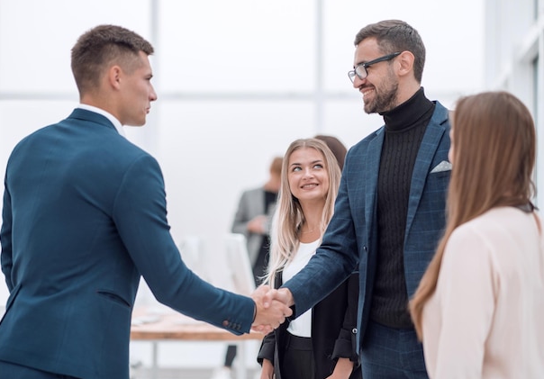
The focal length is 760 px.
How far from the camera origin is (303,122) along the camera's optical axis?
7.01 meters

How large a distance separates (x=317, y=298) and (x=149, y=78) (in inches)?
35.6

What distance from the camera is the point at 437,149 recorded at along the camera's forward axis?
214 centimetres

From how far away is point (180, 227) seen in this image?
698 centimetres

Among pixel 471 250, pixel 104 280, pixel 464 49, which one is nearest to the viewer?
pixel 471 250

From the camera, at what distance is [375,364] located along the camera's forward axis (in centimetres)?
216

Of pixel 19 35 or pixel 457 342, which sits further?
pixel 19 35

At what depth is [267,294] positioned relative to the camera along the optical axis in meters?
2.44

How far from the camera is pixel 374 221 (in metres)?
2.20

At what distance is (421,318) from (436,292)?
0.29 feet

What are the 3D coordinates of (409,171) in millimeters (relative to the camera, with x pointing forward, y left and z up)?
(2179, -394, 52)

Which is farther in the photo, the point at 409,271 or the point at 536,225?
the point at 409,271

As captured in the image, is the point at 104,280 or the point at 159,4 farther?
the point at 159,4

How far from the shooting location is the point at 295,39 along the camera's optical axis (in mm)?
7011

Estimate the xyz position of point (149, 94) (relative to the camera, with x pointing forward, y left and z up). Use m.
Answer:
(2.15, 0.34, 0.27)

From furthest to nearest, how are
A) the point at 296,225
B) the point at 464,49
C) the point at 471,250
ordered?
the point at 464,49 > the point at 296,225 > the point at 471,250

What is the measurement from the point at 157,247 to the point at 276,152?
5053 mm

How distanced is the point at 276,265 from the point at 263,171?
4.18 metres

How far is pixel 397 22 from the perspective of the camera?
241cm

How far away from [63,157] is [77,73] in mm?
279

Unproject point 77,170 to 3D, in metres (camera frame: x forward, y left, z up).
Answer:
(1.87, 0.48, 0.05)

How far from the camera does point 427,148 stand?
2146 millimetres

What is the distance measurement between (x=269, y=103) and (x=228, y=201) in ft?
3.24
